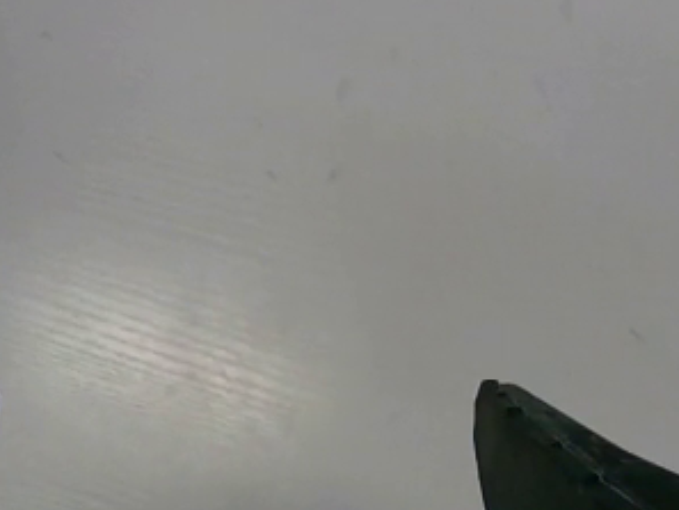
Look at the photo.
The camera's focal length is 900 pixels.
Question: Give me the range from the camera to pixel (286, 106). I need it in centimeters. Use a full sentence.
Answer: The distance from the camera to pixel (286, 106) is 39.2 centimeters.

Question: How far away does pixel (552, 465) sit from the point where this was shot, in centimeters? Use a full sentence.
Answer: From the viewpoint of this photo, pixel (552, 465) is 11.1 centimeters away.

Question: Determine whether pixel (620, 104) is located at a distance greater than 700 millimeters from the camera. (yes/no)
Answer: No

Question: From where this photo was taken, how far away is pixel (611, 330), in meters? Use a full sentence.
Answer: The distance from the camera to pixel (611, 330) is 0.384 meters.

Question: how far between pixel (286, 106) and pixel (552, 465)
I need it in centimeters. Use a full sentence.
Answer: The Euclidean distance from pixel (286, 106) to pixel (552, 465) measures 29.9 centimeters.

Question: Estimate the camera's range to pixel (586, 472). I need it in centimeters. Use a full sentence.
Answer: Relative to the camera, pixel (586, 472) sits at a depth of 10.3 centimeters.

